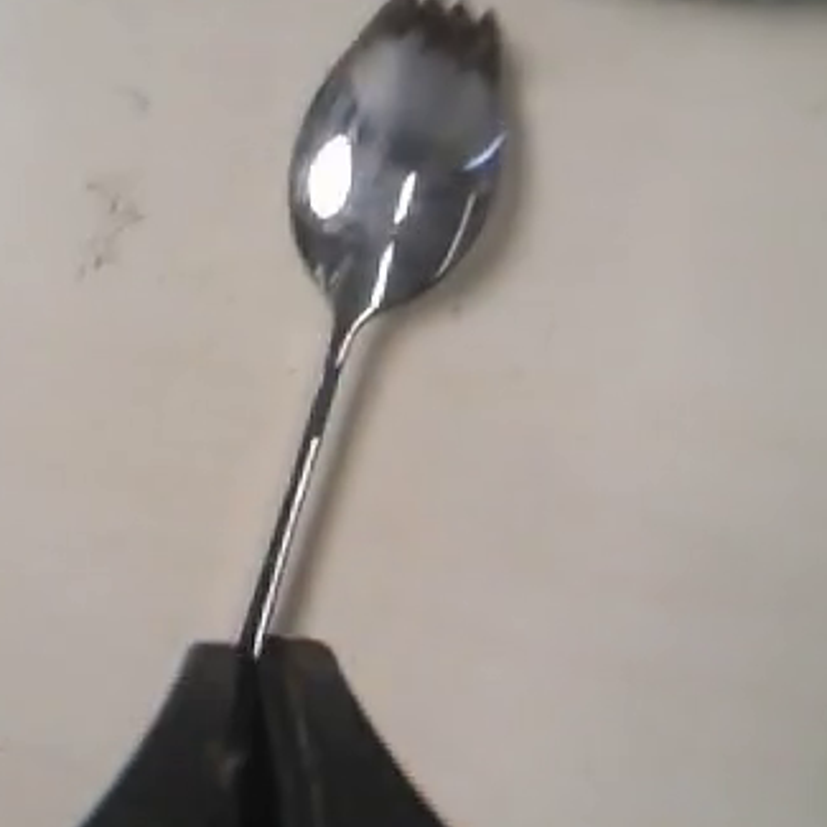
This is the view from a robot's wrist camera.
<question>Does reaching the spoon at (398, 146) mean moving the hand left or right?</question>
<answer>Right.</answer>
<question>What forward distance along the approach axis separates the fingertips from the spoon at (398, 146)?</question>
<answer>Approx. 5.5 inches.</answer>
